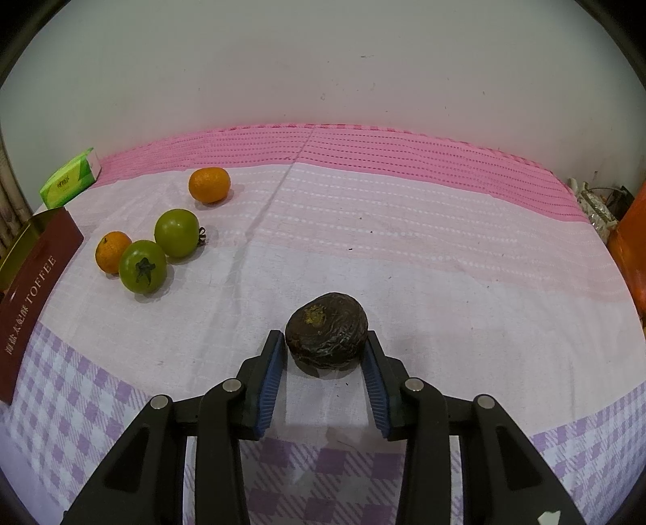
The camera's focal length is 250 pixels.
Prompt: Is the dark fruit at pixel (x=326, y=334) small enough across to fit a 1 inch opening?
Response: No

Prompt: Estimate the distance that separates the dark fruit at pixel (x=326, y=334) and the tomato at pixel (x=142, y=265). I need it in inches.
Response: Estimated: 4.8 inches.

